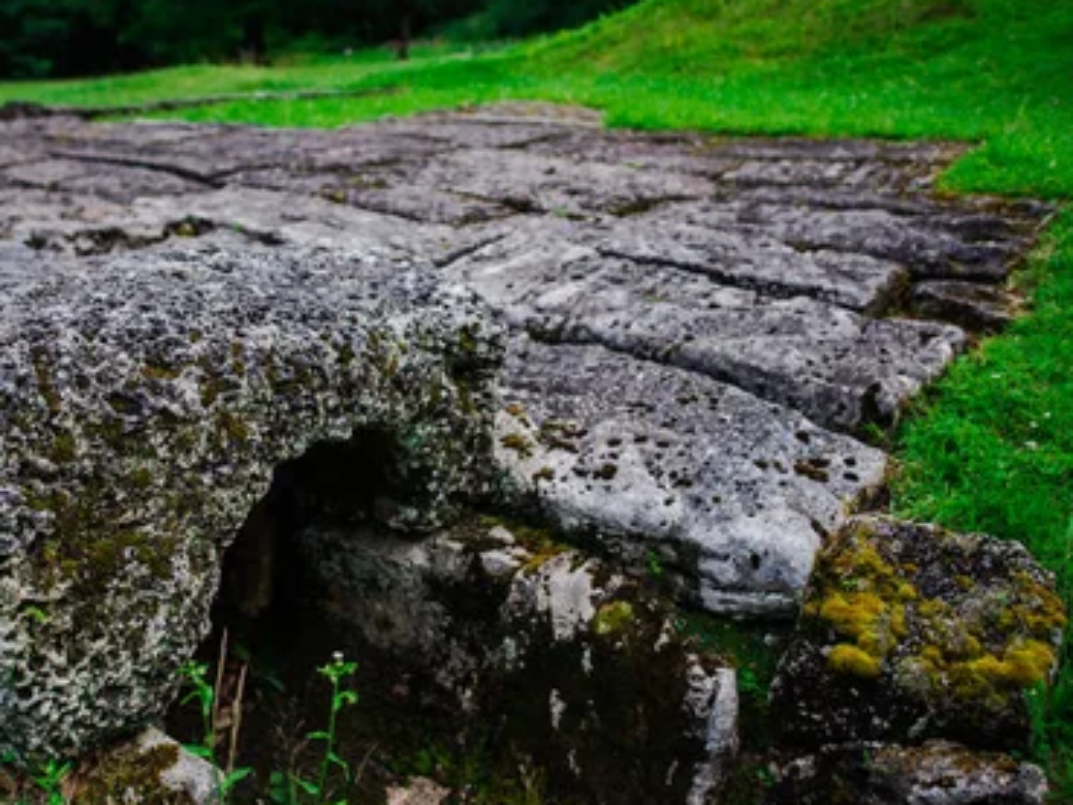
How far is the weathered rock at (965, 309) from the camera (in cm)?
328.3
